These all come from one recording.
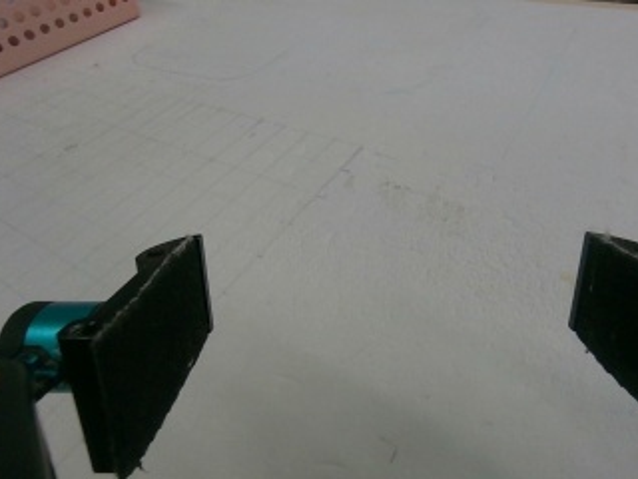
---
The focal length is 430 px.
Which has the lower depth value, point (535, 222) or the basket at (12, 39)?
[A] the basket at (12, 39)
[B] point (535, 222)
B
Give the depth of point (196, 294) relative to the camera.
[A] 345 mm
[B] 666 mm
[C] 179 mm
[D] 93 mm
D
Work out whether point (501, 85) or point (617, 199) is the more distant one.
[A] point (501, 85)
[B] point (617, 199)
A
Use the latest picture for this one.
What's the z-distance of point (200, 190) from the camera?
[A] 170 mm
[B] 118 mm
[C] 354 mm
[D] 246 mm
D
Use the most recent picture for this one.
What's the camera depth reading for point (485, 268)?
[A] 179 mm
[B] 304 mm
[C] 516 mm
A
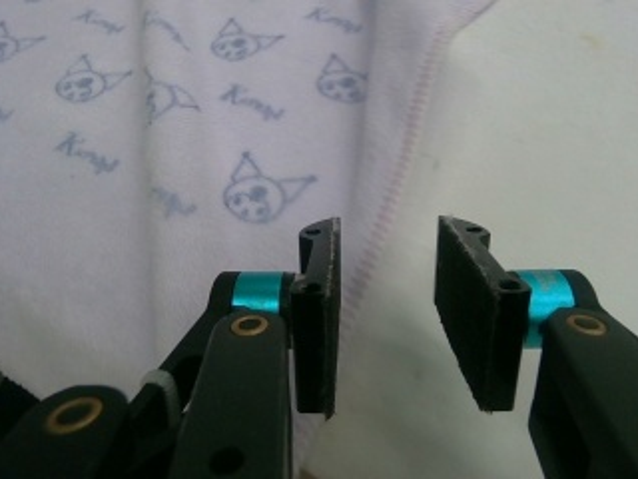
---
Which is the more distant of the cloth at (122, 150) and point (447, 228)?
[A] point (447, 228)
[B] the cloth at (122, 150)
B
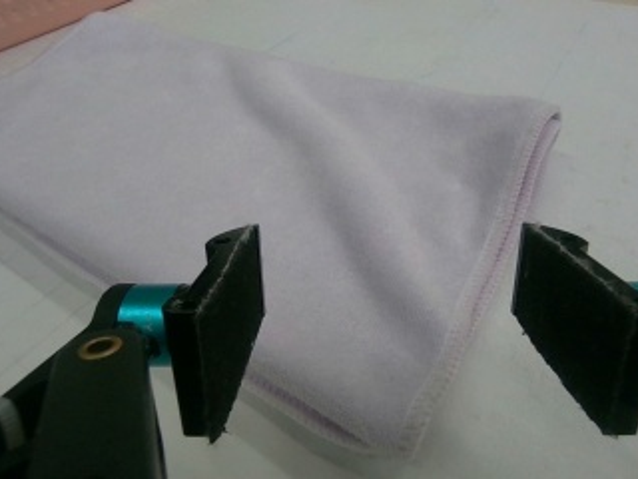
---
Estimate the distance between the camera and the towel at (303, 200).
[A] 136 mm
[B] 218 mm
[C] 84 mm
B
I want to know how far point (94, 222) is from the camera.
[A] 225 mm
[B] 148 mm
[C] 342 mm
A
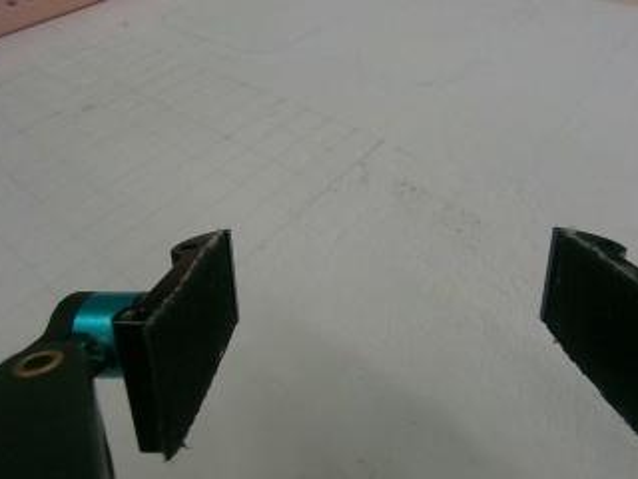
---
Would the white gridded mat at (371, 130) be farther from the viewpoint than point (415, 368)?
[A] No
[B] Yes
B
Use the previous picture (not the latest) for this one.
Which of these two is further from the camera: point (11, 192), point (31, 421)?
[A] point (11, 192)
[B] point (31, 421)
A
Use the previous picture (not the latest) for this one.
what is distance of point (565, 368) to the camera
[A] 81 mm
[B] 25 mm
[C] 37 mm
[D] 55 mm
A
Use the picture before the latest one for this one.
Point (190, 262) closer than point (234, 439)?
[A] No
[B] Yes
A
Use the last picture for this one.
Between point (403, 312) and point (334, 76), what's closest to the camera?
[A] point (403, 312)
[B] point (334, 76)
A
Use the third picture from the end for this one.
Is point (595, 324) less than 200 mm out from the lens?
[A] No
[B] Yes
B
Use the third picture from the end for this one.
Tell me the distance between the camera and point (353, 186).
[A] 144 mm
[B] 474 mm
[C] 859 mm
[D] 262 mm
A
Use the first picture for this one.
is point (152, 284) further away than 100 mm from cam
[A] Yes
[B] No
B
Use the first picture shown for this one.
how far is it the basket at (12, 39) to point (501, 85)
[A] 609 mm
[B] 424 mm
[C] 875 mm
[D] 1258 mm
B
